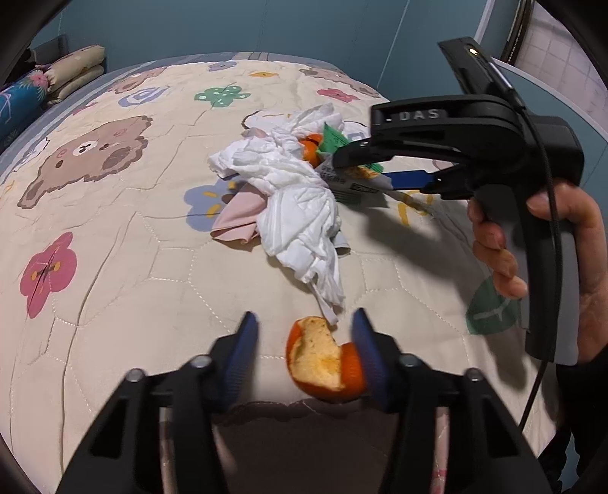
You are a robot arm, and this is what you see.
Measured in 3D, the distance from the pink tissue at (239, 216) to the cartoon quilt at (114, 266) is 9.8 centimetres.
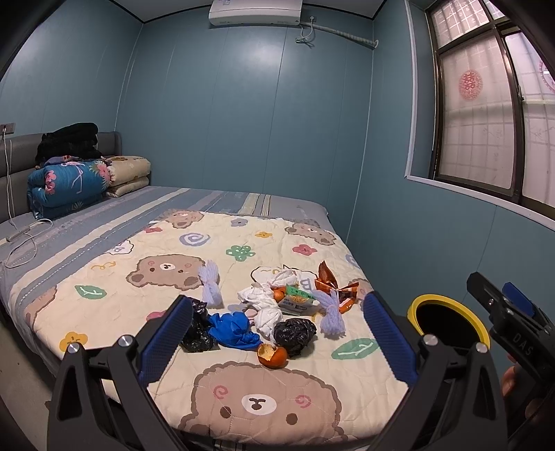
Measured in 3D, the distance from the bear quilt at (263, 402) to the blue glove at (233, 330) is 14.4 centimetres.
